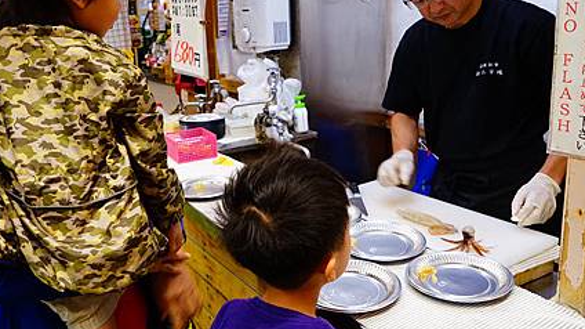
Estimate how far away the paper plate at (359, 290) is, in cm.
160.6
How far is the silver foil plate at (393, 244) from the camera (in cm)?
191.9
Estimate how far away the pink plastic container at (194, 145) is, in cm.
322.7
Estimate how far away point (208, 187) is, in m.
2.577
